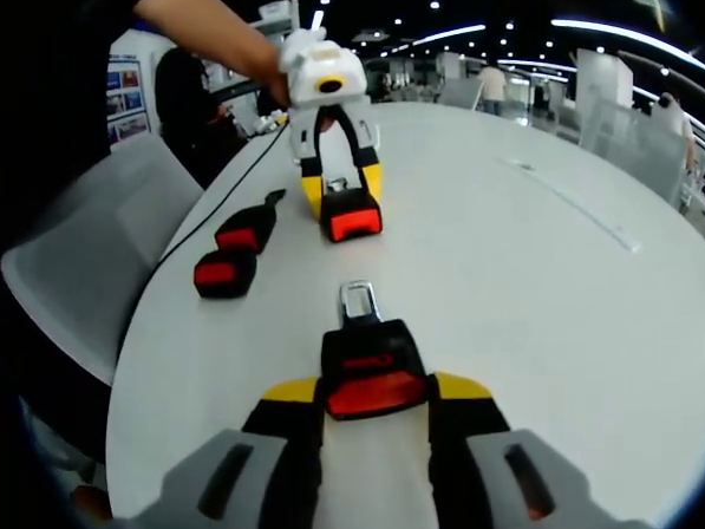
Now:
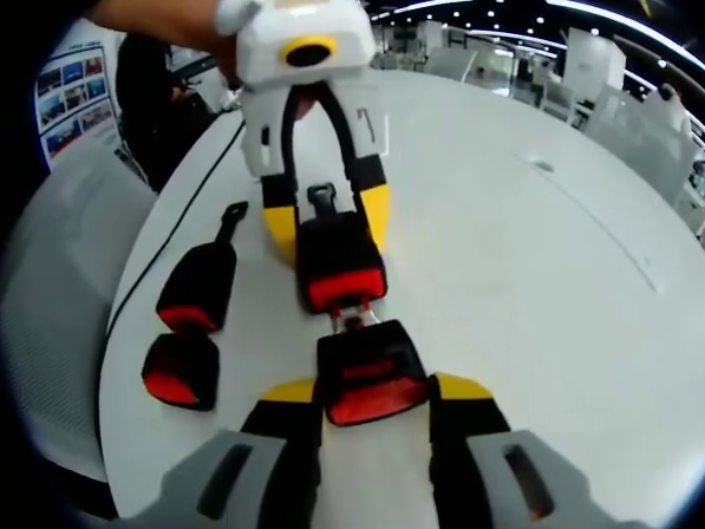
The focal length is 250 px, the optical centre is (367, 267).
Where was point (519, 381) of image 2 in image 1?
[478, 282]
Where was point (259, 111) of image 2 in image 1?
[300, 121]
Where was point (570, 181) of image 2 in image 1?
[551, 176]
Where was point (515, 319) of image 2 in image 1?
[476, 247]
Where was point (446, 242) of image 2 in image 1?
[428, 207]
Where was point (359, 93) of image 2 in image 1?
[360, 111]
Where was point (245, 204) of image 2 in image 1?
[283, 191]
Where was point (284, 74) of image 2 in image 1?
[316, 98]
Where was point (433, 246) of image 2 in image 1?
[418, 208]
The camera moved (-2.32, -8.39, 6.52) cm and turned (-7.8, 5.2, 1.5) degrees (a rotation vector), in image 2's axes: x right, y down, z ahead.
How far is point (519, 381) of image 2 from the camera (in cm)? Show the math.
Match in image 1: (478, 282)
Lens distortion: too large to triangulate
Depth by eye ≈ 11.8 cm
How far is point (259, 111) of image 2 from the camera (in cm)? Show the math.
Match in image 1: (300, 121)
Lens distortion: too large to triangulate
Depth by eye ≈ 12.3 cm
